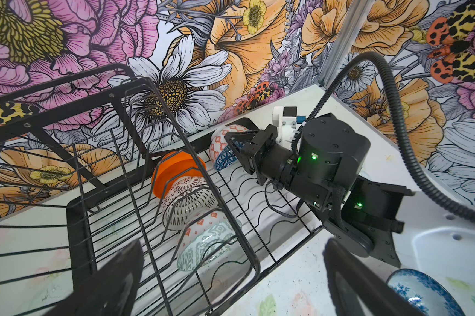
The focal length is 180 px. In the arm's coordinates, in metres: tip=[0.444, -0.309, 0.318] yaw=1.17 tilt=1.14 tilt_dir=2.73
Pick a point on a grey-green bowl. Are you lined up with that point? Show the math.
Grey-green bowl: pixel (206, 243)
Going straight down, the gripper lands at: (229, 288)
Gap right in the image ≈ -0.036 m
Gap up in the image ≈ 0.048 m
Image right, in the arm's axes = (cos(yaw), sin(yaw)) = (cos(1.17), sin(1.17)) = (0.390, 0.921)
Image up, in the arm's axes = (-sin(yaw), cos(yaw)) = (-0.921, 0.390)
Move = gap right × image right + gap up × image up = -0.036 × (0.390, 0.921) + 0.048 × (-0.921, 0.390) = (-0.058, -0.014) m
Goal = tip + move = (0.444, -0.309) + (-0.058, -0.014) = (0.386, -0.323) m
Distance to move = √((-0.058)² + (-0.014)²) = 0.060 m
Lined up (within 0.02 m)? 0.060 ≥ 0.02, so no
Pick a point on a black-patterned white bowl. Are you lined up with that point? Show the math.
Black-patterned white bowl: pixel (188, 198)
Going straight down, the gripper lands at: (229, 288)
Gap right in the image ≈ -0.069 m
Gap up in the image ≈ 0.109 m
Image right, in the arm's axes = (cos(yaw), sin(yaw)) = (cos(1.17), sin(1.17)) = (0.390, 0.921)
Image up, in the arm's axes = (-sin(yaw), cos(yaw)) = (-0.921, 0.390)
Move = gap right × image right + gap up × image up = -0.069 × (0.390, 0.921) + 0.109 × (-0.921, 0.390) = (-0.127, -0.021) m
Goal = tip + move = (0.444, -0.309) + (-0.127, -0.021) = (0.317, -0.330) m
Distance to move = √((-0.127)² + (-0.021)²) = 0.129 m
Lined up (within 0.02 m)? 0.129 ≥ 0.02, so no
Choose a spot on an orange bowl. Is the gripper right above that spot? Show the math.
Orange bowl: pixel (177, 170)
Going straight down, the gripper lands at: (229, 288)
Gap right in the image ≈ -0.099 m
Gap up in the image ≈ 0.163 m
Image right, in the arm's axes = (cos(yaw), sin(yaw)) = (cos(1.17), sin(1.17)) = (0.390, 0.921)
Image up, in the arm's axes = (-sin(yaw), cos(yaw)) = (-0.921, 0.390)
Move = gap right × image right + gap up × image up = -0.099 × (0.390, 0.921) + 0.163 × (-0.921, 0.390) = (-0.189, -0.028) m
Goal = tip + move = (0.444, -0.309) + (-0.189, -0.028) = (0.255, -0.337) m
Distance to move = √((-0.189)² + (-0.028)²) = 0.191 m
Lined up (within 0.02 m)? 0.191 ≥ 0.02, so no
